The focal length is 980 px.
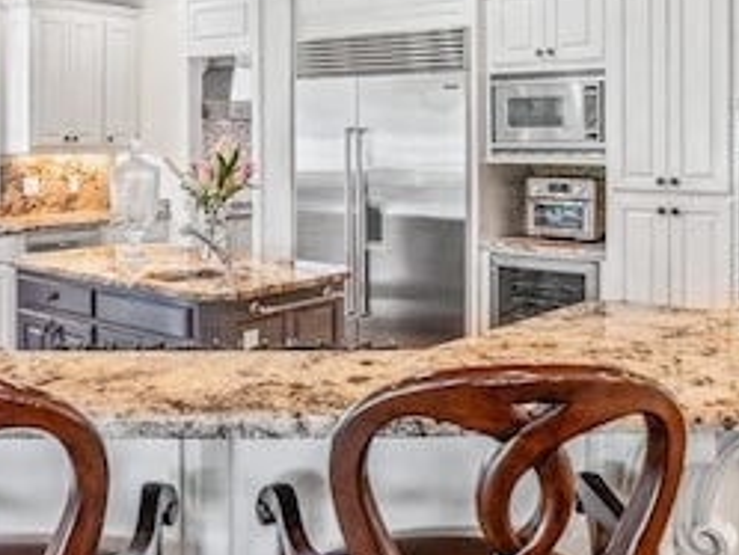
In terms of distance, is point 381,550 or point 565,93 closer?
point 381,550

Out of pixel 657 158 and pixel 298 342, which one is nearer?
pixel 298 342

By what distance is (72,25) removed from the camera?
6181 mm

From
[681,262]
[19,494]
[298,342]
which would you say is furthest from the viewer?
[681,262]

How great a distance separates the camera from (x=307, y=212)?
232 inches

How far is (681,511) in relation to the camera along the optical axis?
1737mm

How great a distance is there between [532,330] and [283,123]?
3.93m

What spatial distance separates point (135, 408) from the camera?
1.49 m

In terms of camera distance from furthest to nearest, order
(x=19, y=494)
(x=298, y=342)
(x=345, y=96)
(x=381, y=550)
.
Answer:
(x=345, y=96)
(x=298, y=342)
(x=19, y=494)
(x=381, y=550)

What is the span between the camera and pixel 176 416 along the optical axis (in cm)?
146

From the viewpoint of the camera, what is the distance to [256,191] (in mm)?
6109

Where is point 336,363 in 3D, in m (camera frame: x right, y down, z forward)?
(-0.07, 0.15, 1.86)

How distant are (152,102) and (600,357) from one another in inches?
208

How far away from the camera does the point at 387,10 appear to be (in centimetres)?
549

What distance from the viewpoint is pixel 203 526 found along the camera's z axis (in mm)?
1740

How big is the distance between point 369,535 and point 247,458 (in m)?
0.56

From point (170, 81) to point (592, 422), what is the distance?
18.9 feet

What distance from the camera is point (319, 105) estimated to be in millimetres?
5764

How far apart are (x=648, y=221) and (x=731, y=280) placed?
443 mm

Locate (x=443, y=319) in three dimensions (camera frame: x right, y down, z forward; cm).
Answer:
(38, 21, 545)

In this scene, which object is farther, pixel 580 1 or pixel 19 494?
pixel 580 1

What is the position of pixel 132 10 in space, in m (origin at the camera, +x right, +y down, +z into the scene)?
(-1.66, -1.86, 6.53)

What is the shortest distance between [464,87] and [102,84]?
2607mm
